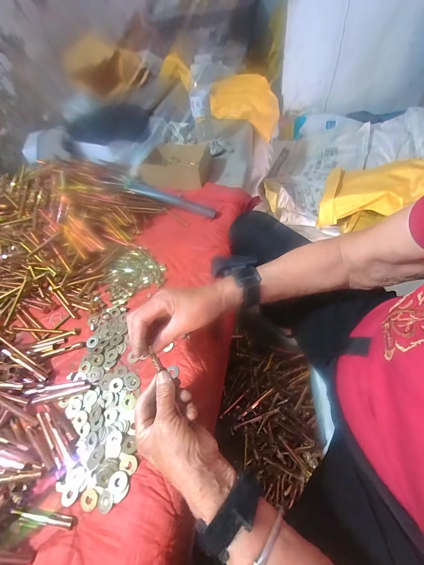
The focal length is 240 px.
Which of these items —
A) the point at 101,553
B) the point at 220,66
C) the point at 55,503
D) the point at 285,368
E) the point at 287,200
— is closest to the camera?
the point at 101,553

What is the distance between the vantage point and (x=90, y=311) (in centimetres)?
46.6

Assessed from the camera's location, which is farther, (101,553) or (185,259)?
(185,259)

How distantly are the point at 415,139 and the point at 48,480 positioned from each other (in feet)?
6.16

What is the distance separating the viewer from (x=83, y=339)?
43.8cm

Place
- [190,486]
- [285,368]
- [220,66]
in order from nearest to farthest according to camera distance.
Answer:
[190,486]
[285,368]
[220,66]

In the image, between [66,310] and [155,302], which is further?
[66,310]

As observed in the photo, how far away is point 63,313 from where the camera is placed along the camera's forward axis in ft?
1.57

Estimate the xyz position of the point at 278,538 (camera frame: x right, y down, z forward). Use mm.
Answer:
(59, 226, 211)

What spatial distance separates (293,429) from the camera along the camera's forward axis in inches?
21.42

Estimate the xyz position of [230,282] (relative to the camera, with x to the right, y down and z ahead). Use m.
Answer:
(0.025, 0.001, 0.329)

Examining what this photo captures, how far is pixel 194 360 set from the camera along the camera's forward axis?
1.244ft

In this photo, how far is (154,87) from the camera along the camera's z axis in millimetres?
993

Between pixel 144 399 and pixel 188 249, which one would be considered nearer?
pixel 144 399

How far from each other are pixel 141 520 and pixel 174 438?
120 mm

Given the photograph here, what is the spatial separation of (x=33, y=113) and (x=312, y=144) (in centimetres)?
144.6

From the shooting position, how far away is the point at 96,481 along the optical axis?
0.30 m

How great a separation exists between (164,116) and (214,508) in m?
1.14

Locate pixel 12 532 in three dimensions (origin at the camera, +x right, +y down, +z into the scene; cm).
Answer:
(-23.2, 29.0, 27.7)

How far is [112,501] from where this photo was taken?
0.28 meters

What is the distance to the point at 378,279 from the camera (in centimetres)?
32.6

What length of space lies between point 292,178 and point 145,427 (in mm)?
1374

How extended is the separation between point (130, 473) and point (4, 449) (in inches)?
6.79
